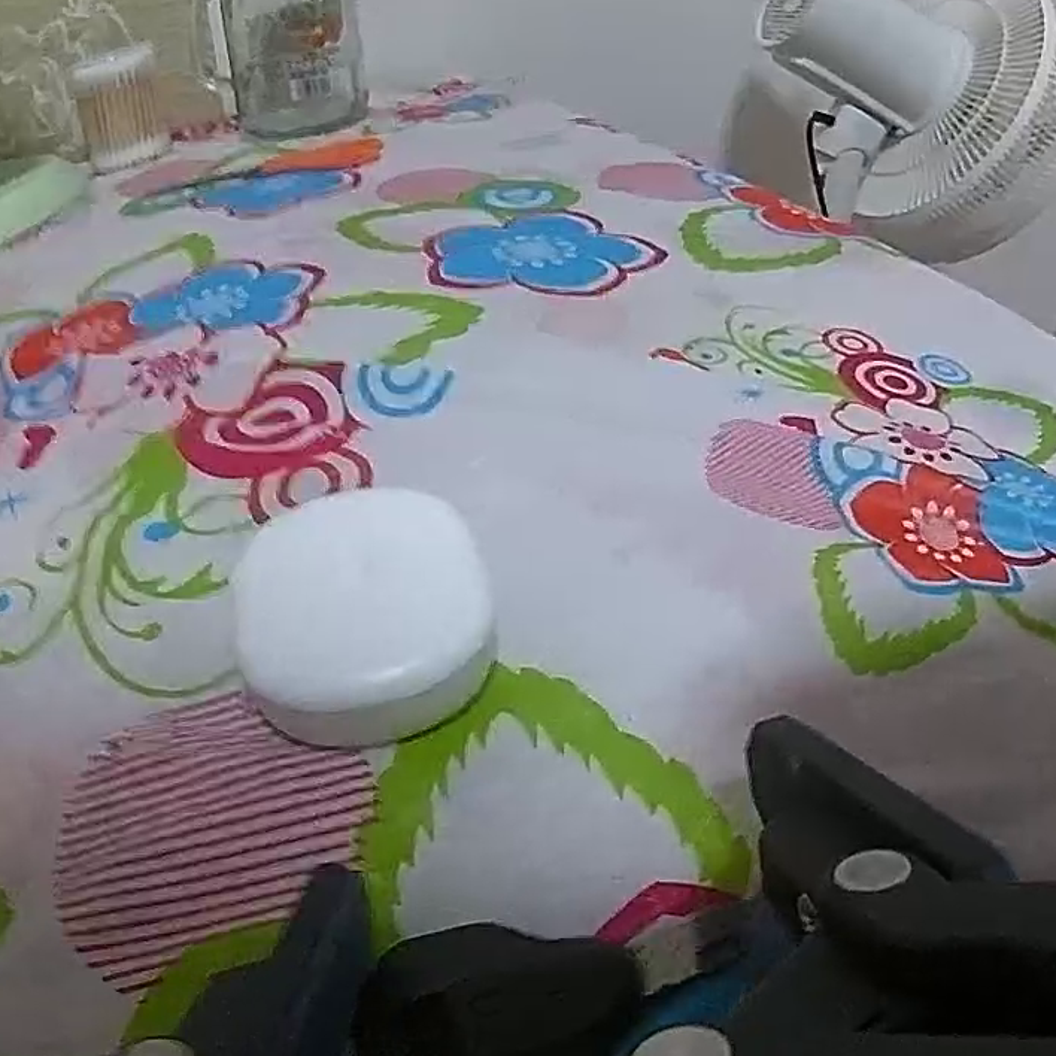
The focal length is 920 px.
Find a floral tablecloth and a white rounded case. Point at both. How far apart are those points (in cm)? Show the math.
Floral tablecloth: pixel (597, 410), depth ≈ 22.0 cm
White rounded case: pixel (366, 613), depth ≈ 15.0 cm
Offset across the image ≈ 6.8 cm
Depth offset = 22.0 - 15.0 = 7.0 cm
Distance = sqrt(offset across the image^2 + depth offset^2) = sqrt(6.8^2 + 7.0^2) = 9.8 cm
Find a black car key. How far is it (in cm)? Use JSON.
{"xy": [497, 1023], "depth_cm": 10.9}
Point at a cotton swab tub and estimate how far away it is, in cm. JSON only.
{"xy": [117, 109], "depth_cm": 44.4}
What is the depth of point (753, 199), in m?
0.339
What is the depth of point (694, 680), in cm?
15.9
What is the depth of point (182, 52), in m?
0.496
